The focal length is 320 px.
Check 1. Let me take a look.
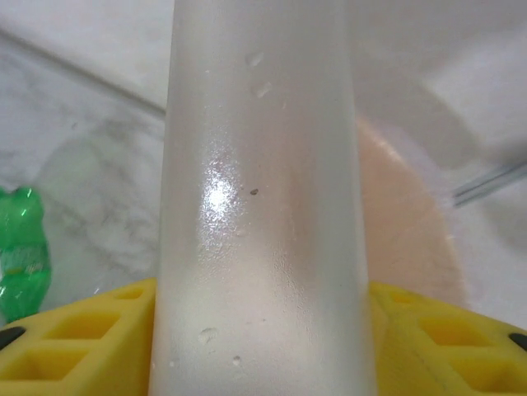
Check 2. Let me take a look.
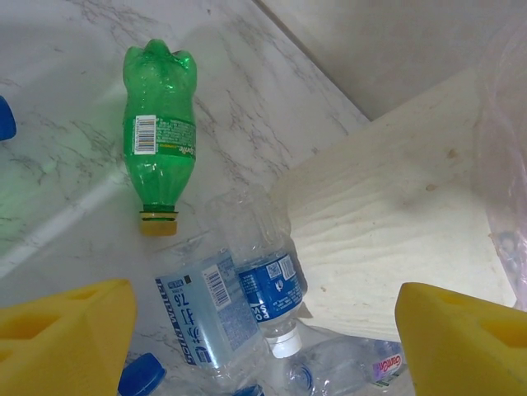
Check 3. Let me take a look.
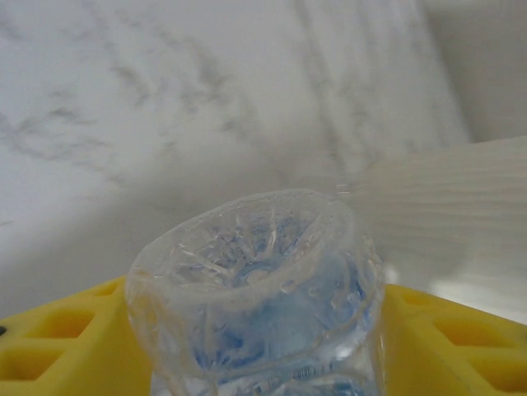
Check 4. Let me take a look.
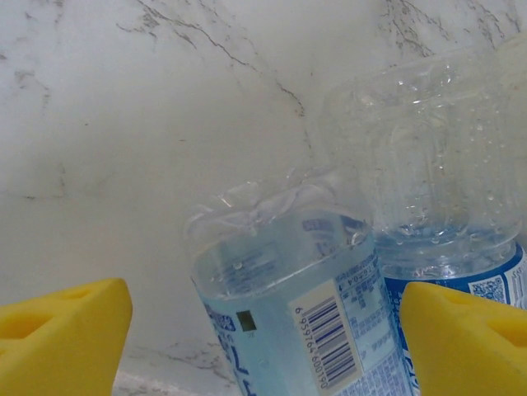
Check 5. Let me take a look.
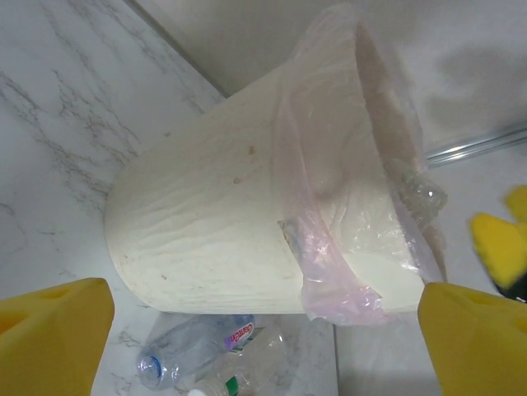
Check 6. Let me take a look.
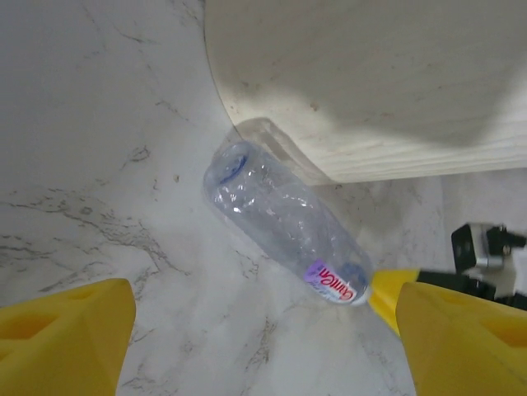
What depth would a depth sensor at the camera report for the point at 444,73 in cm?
Roughly 14.5 centimetres.
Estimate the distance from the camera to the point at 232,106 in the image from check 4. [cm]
Roughly 13.3 centimetres.
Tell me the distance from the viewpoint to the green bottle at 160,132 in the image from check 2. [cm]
Roughly 25.3 centimetres.
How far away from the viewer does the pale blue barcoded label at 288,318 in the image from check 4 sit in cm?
Roughly 8.5 centimetres.
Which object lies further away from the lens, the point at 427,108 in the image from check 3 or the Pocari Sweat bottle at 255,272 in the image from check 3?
The point at 427,108 in the image from check 3.
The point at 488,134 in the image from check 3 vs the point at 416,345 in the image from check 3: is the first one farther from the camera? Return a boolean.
True
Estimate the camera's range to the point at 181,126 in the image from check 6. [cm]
Roughly 21.1 centimetres.
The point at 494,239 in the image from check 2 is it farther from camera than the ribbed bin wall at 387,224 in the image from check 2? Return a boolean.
False
